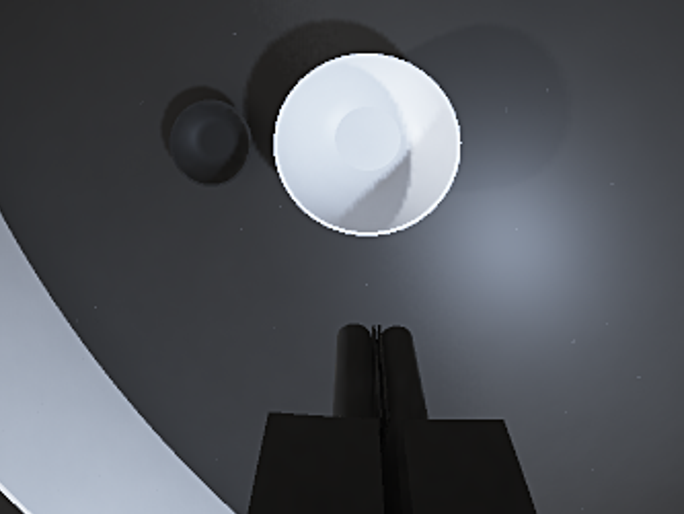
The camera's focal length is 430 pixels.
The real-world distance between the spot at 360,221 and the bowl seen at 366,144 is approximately 8.2 centimeters.
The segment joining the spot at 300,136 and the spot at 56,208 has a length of 35.4 centimeters.
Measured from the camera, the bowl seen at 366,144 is 43.2 centimeters away.
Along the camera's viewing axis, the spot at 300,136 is 41.1 centimeters out.
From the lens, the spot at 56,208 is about 48.6 centimeters away.
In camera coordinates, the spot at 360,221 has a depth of 41.9 centimeters.
